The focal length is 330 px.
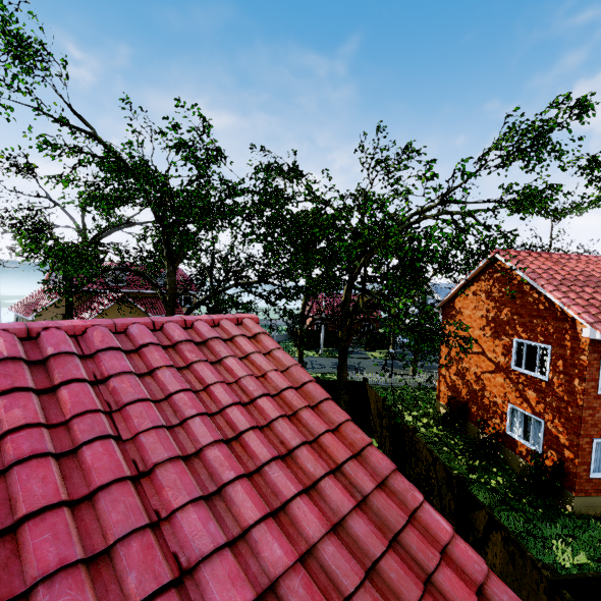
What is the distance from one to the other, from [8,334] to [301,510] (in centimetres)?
400

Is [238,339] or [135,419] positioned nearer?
[135,419]

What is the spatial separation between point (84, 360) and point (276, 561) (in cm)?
325

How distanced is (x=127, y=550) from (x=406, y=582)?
278 centimetres

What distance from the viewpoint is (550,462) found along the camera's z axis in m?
12.5

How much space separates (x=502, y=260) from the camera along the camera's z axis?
602 inches

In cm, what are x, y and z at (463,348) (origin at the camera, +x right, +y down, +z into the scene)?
(711, 211, 1407)

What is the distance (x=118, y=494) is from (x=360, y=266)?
43.6 feet

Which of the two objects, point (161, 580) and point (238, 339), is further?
point (238, 339)

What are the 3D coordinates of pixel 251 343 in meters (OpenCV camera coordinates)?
(-0.91, 0.80, 6.00)

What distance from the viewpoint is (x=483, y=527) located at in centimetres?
811

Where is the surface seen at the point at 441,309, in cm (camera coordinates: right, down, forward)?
(920, 57, 2113)

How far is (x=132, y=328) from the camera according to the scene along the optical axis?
499cm

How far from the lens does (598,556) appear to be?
9572mm

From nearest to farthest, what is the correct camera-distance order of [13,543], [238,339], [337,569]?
[13,543]
[337,569]
[238,339]

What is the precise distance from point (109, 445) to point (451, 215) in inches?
661

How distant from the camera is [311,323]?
82.1 ft

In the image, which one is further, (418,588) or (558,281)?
(558,281)

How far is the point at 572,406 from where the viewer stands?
11.7m

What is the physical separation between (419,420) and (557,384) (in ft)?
28.7

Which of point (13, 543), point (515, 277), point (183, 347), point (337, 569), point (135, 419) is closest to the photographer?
point (13, 543)

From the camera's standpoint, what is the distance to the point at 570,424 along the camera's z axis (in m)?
11.7

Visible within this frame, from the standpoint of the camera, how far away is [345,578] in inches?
124
